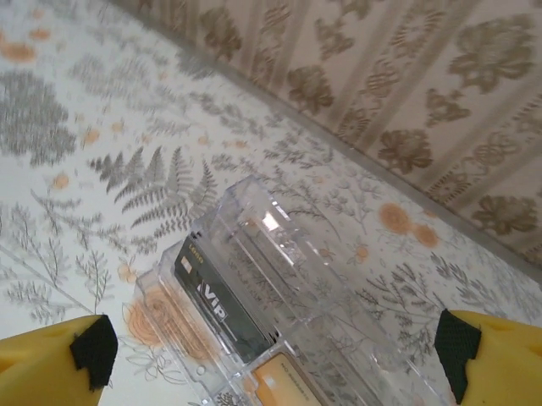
From this vantage point, how far off is the spot at 197,43? A rough figure will do. Answer in a sentence. That's 0.46 m.
From this vantage point, how far off is the spot at 344,271? A rough figure will do. Answer in a sentence. That's 0.33 m.
From this vantage point, how far off is the spot at 334,328? A rough figure will do. Answer in a sentence. That's 0.30 m.
From this vantage point, how far off is the spot at 121,153? A rough figure will do. Answer in a sentence. That's 0.33 m.
From this vantage point, how far off is the spot at 19,284? A rough figure will do. Answer in a sentence. That's 0.25 m.
From this vantage point, how far off is the spot at 463,187? A rough figure will do. Answer in a sentence. That's 0.40 m.
